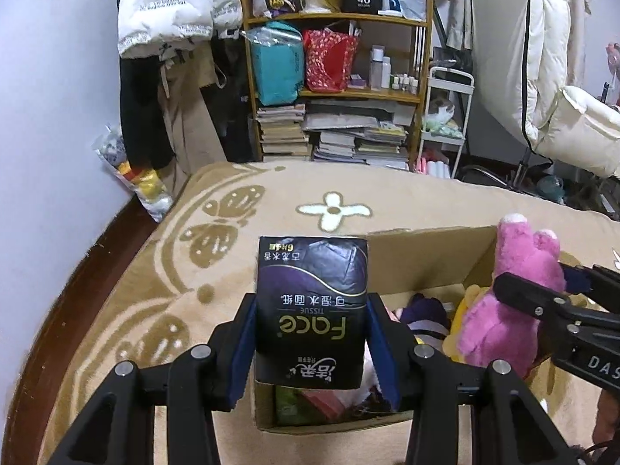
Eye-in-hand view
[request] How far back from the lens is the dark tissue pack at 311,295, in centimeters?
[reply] The dark tissue pack at 311,295 appears at a camera distance of 10.3 centimeters.
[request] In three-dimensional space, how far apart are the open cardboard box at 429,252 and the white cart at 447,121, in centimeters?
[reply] The estimated distance from the white cart at 447,121 to the open cardboard box at 429,252 is 97.8 centimeters.
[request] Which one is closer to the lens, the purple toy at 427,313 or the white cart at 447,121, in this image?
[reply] In the comparison between the purple toy at 427,313 and the white cart at 447,121, the closer to the camera is the purple toy.
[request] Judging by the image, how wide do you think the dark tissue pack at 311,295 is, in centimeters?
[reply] The width of the dark tissue pack at 311,295 is 4.3 centimeters.
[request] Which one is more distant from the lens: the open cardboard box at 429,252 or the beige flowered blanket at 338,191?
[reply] Comparing the open cardboard box at 429,252 with the beige flowered blanket at 338,191, the object at greater depth is the beige flowered blanket.
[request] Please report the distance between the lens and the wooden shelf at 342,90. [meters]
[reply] Relative to the camera, the wooden shelf at 342,90 sits at a depth of 0.952 meters.
